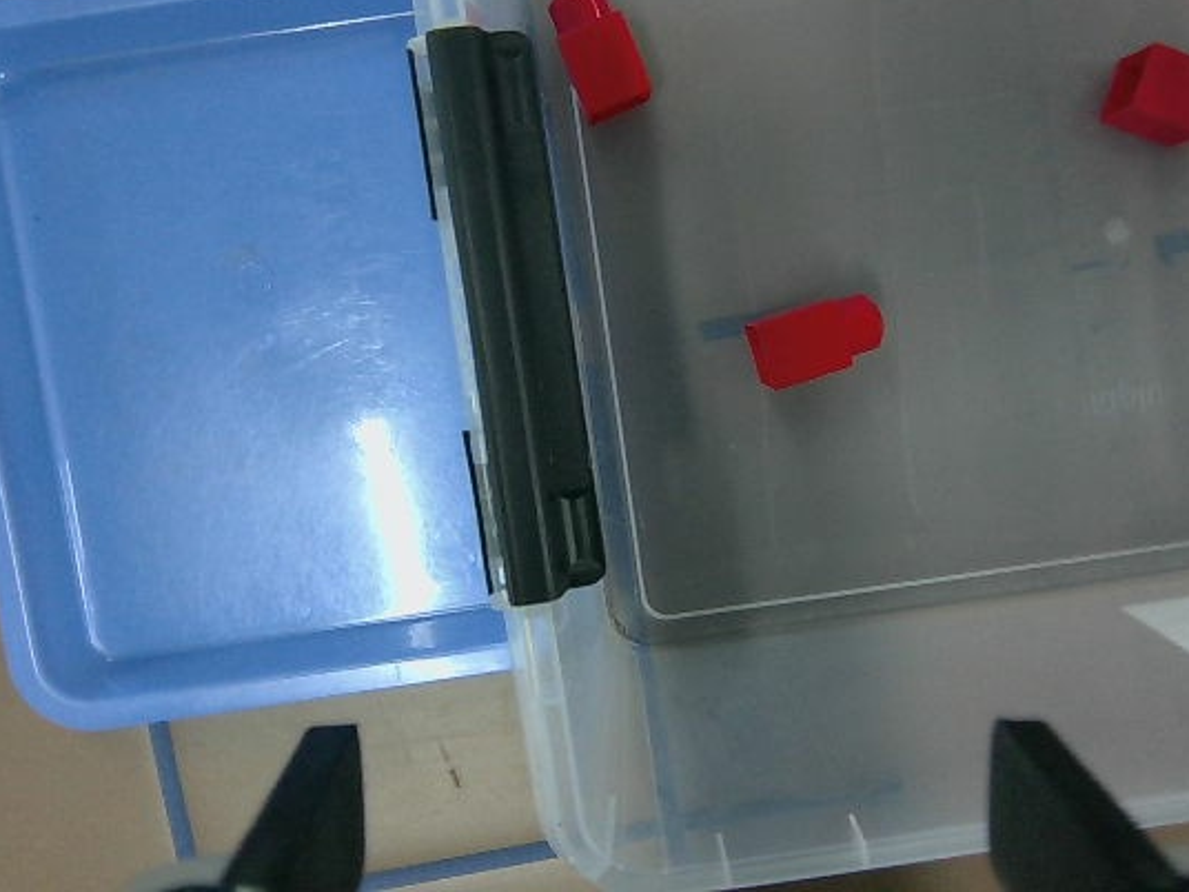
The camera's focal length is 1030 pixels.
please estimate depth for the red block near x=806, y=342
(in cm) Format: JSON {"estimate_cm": 46.1}
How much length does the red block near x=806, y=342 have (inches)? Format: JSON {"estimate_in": 2.3}
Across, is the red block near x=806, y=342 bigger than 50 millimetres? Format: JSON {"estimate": false}
